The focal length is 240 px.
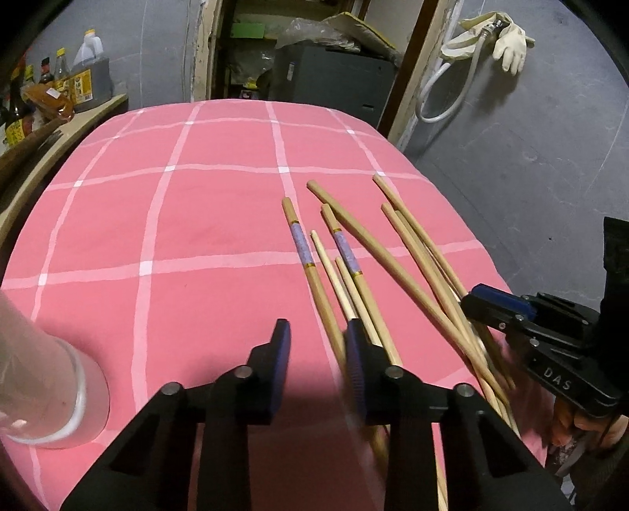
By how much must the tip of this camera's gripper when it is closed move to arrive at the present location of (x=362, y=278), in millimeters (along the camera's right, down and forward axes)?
(30, -26, 20)

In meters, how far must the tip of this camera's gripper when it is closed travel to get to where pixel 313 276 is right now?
0.032

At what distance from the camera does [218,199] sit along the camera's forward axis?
0.550 ft

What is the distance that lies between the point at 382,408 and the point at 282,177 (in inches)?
7.47

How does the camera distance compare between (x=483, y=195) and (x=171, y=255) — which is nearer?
(x=171, y=255)

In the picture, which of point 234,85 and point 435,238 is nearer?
point 435,238

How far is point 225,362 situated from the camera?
0.107 meters

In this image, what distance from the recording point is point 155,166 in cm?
17.1

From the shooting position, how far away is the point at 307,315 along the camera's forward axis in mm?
133

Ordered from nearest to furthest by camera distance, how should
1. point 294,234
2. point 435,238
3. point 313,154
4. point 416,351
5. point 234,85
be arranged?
point 416,351 → point 294,234 → point 435,238 → point 313,154 → point 234,85

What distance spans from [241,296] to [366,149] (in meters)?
0.239

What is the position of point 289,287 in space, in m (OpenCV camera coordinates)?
(-0.016, 0.013, 0.141)

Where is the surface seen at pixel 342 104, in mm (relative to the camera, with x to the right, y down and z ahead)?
(128, -766, 959)

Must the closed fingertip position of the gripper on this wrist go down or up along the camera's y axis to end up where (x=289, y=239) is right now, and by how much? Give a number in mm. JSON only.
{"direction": "up", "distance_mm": 52}

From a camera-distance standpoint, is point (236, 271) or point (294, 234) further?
point (294, 234)

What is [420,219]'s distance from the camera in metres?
0.213

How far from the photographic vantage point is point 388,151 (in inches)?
11.41

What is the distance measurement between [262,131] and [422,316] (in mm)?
248

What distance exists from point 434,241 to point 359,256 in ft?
0.286

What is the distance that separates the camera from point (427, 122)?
644 mm

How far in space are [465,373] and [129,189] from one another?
11.35 inches

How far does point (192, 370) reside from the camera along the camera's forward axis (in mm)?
99

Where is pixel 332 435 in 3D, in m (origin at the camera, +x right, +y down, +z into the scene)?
(0.008, 0.083, 0.095)

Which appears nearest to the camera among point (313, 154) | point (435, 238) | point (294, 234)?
point (294, 234)

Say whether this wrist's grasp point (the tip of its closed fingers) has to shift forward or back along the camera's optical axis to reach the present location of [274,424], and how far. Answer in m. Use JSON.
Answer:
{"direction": "back", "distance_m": 0.037}

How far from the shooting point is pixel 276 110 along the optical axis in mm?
292

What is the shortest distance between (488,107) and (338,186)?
73.3cm
